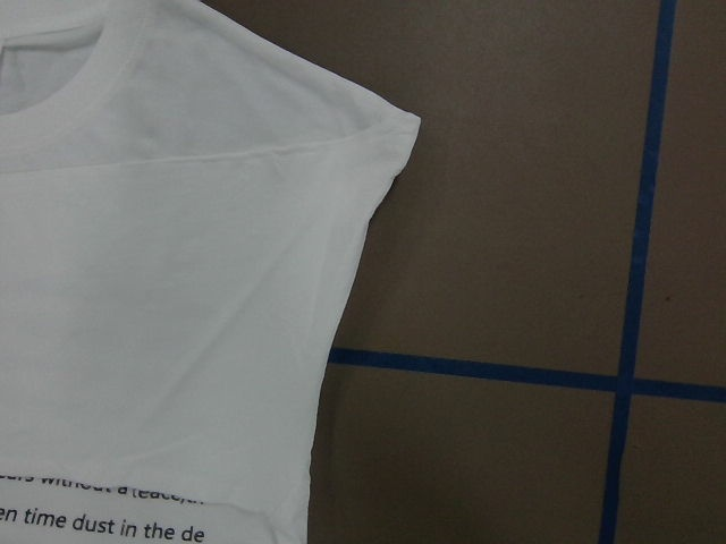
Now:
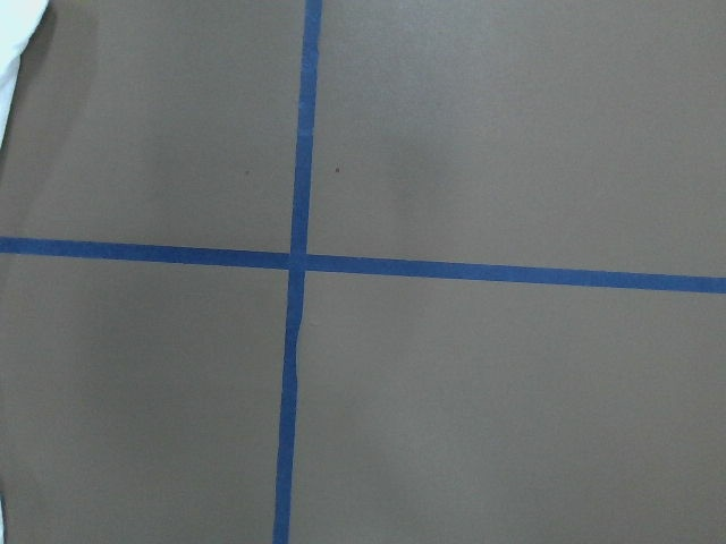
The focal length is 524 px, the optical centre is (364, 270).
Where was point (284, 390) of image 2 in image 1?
[604, 510]
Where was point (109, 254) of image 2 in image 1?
[445, 369]
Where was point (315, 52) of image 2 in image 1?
[652, 184]
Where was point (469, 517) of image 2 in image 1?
out of view
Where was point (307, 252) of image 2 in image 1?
[634, 375]
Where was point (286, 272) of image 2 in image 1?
[613, 394]
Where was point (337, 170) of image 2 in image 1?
[667, 298]
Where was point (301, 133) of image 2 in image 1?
[634, 260]
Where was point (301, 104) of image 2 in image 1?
[636, 233]
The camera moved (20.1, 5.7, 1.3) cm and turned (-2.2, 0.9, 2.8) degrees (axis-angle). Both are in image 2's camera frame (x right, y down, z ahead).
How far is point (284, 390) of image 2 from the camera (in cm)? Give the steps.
In image 1: (604, 510)
Lens distortion: small
Without the rotation = (604, 510) rotated by (2.2, -0.9, -2.8) degrees = (601, 473)
Shift in x = 601 - 284 = 317 px
Pixels from centre = 601 - 364 = 237 px
Depth = (focal length × move right - pixels from centre × move ahead) / shift = (524 × 20.1 - 237 × 1.3) / 317 = (10532.4 - 308.1) / 317 = 10224.3 / 317 = 32.3 cm
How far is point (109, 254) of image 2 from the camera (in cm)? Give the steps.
In image 1: (445, 369)
Lens distortion: small
Without the rotation = (445, 369) rotated by (2.2, -0.9, -2.8) degrees = (440, 344)
Shift in x = 440 - 109 = 331 px
Pixels from centre = 440 - 364 = 76 px
Depth = (focal length × move right - pixels from centre × move ahead) / shift = (524 × 20.1 - 76 × 1.3) / 331 = (10532.4 - 98.8) / 331 = 10433.6 / 331 = 31.5 cm
